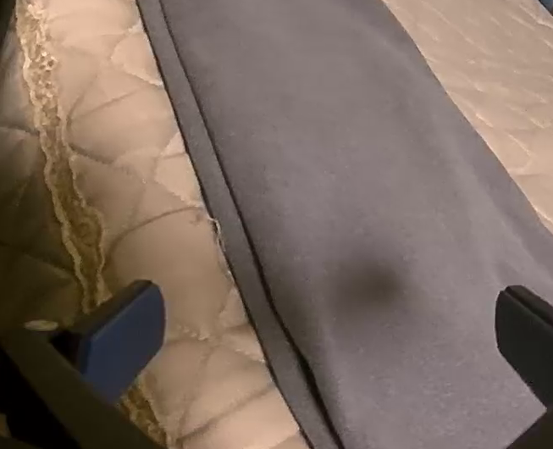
**Question:** what's the real distance the point at <168, 254> to the quilted bed cover at pixel <515, 78>
**Answer:** About 34.1 cm.

**Question:** what's the real distance the long grey-blue cloth at pixel <285, 78> to the point at <111, 213>
**Answer:** About 9.2 cm.

**Question:** what's the real distance the point at <93, 18> to the point at <268, 367>
**Answer:** About 17.8 cm.

**Question:** what's the real distance the point at <153, 1> to the point at <551, 80>
**Answer:** About 36.4 cm.

**Question:** Find the distance between the long grey-blue cloth at pixel <285, 78> and the camera.
**Answer:** About 25.6 cm.

**Question:** At what distance from the camera does the point at <153, 1> appear?
**Answer:** About 28.3 cm.

**Question:** How far away from the viewer does the point at <168, 254> sit?
**Answer:** About 21.8 cm.

